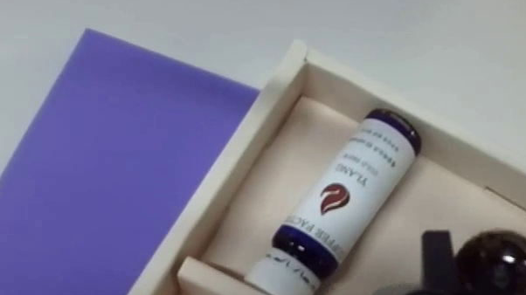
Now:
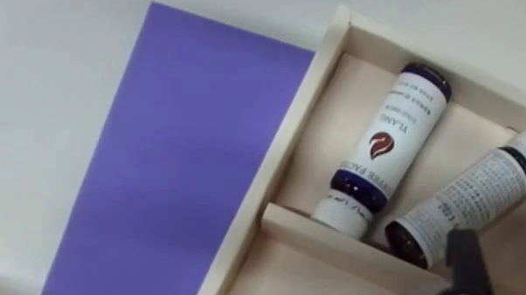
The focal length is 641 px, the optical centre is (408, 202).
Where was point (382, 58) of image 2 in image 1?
[343, 103]
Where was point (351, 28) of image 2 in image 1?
[307, 65]
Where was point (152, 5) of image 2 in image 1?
[85, 33]
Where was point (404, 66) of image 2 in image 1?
[368, 113]
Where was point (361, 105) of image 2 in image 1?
[314, 154]
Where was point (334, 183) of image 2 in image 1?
[275, 241]
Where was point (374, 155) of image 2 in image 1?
[325, 210]
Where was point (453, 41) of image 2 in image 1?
[428, 92]
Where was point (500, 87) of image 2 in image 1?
[477, 141]
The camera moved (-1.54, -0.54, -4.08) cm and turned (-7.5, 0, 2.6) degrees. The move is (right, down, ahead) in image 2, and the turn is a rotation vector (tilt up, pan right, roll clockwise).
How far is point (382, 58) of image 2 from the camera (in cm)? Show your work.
Match in image 1: (343, 103)
Lens distortion: small
With the camera's turn undone = (343, 103) rotated by (7.5, 0, -2.6) degrees = (335, 18)
Parallax in x = 335 − 382 = -47 px
Pixels from centre = 335 − 408 = -73 px
Depth = (focal length × move right − pixels from centre × move ahead) ÷ parallax = (641 × (-1.54) − (-73) × (-4.08)) ÷ (-47) = (-987.14 − 297.84) ÷ (-47) = -1284.98 ÷ (-47) = 27.3 cm
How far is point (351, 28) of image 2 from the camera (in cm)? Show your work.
Match in image 1: (307, 65)
Lens distortion: small
With the camera's turn undone = (307, 65) rotated by (7.5, 0, -2.6) degrees = (295, -21)
Parallax in x = 295 − 351 = -56 px
Pixels from centre = 295 − 408 = -113 px
Depth = (focal length × move right − pixels from centre × move ahead) ÷ parallax = (641 × (-1.54) − (-113) × (-4.08)) ÷ (-56) = (-987.14 − 461.04) ÷ (-56) = -1448.18 ÷ (-56) = 25.9 cm
